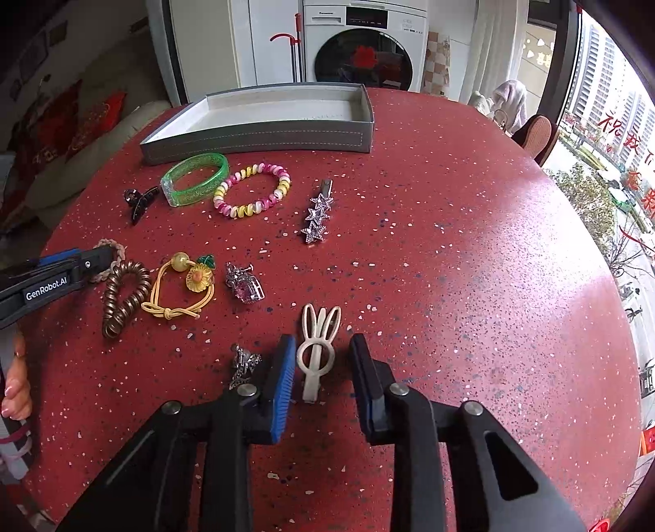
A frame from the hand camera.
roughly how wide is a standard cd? a standard cd is about 12 centimetres across.
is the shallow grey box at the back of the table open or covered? it's open, with no lid on it.
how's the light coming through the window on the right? it's bright daylight, and the view outside looks a bit washed out.
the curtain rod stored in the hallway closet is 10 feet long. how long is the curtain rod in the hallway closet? 10 feet
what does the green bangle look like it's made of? it looks like translucent plastic or something glassy.
which is deeper the red table @ <450, 254> or the point at <442, 343> The red table @ <450, 254>.
